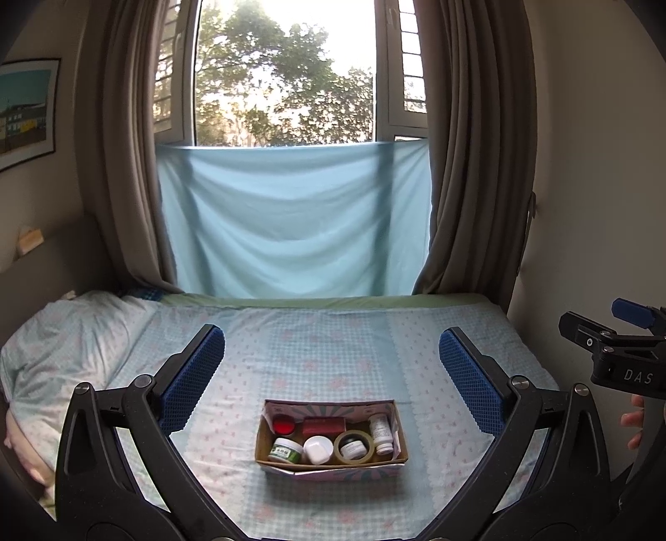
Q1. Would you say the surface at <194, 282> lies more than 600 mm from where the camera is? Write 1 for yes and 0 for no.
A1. 1

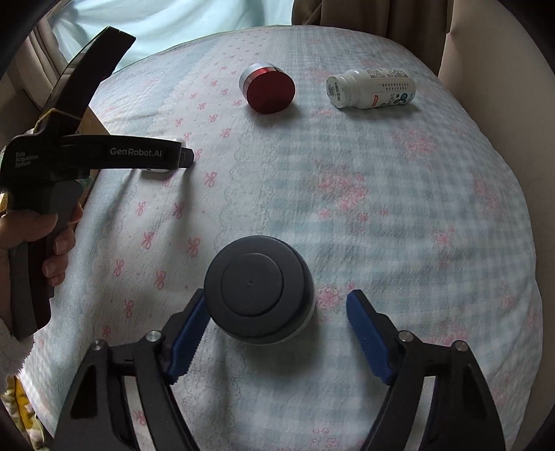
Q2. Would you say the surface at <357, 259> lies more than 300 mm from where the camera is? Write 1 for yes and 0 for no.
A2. 0

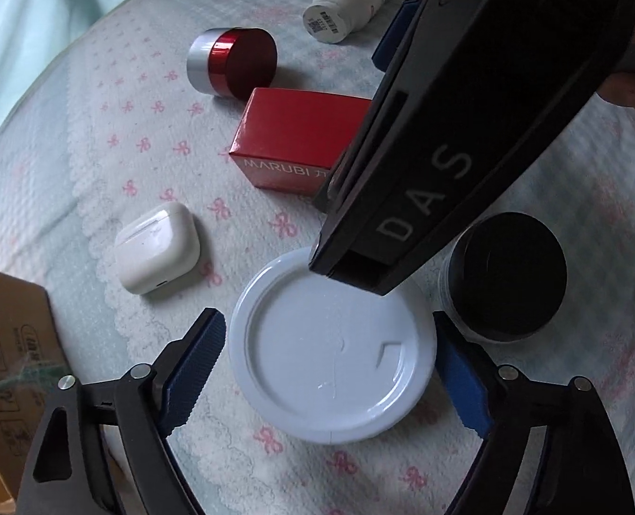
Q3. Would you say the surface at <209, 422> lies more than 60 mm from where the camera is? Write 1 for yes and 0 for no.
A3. 1

